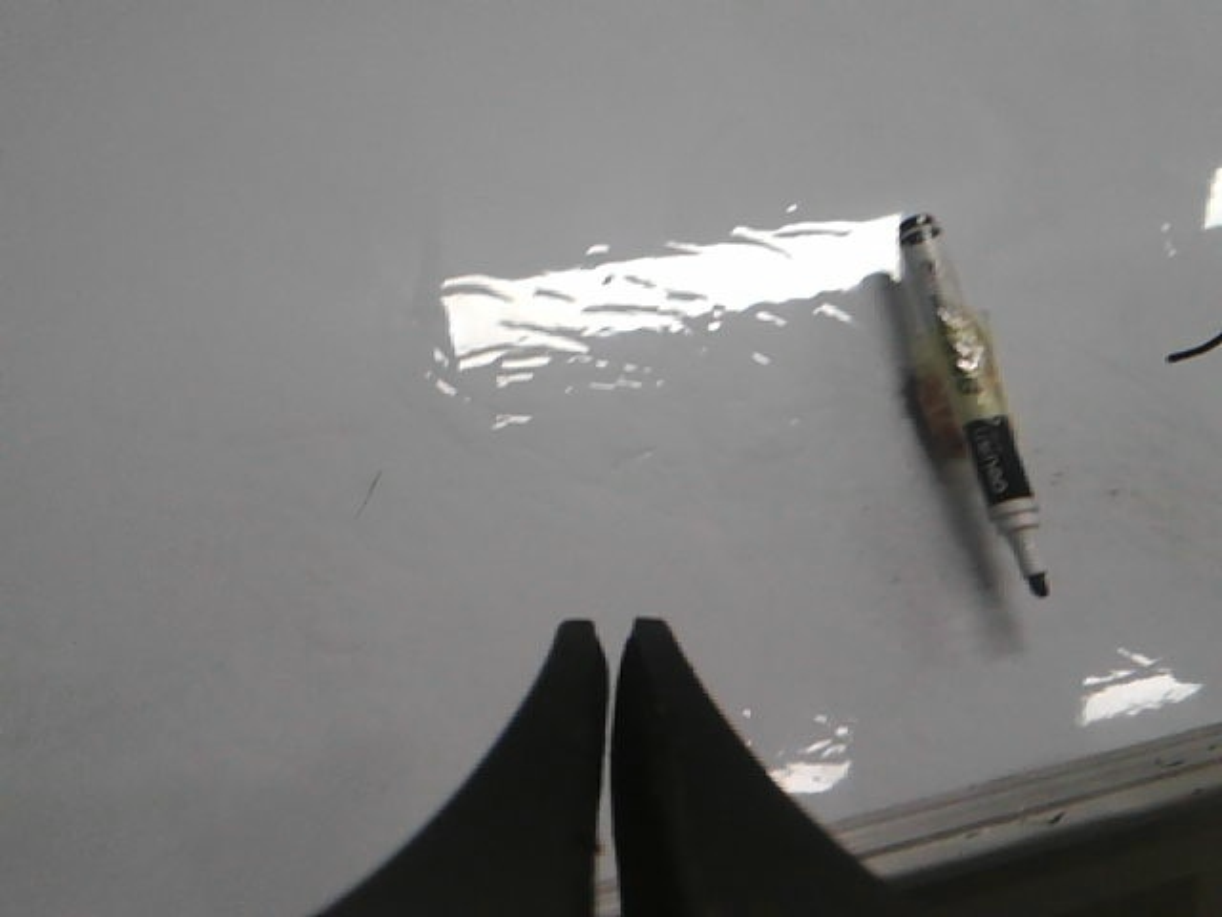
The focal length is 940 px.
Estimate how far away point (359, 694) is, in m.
0.277
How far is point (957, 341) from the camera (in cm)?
31.5
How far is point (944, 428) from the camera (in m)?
0.321
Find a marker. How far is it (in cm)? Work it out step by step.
Pixel: (951, 344)
Edges: (913, 215), (1004, 537)
Size in the image = sqrt((1004 - 913)^2 + (537 - 215)^2) = 335 px
Physical size ≈ 11.6 cm
Depth = focal length * physical size / size in the image = 940 * 11.6 / 335 = 32.5 cm
